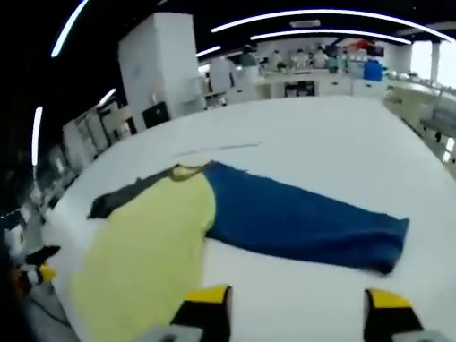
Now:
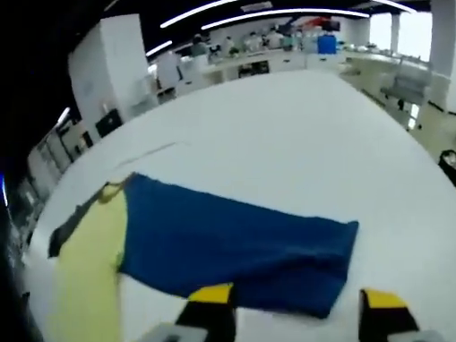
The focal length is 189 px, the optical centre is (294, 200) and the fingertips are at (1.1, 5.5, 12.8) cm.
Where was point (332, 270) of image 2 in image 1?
[391, 246]
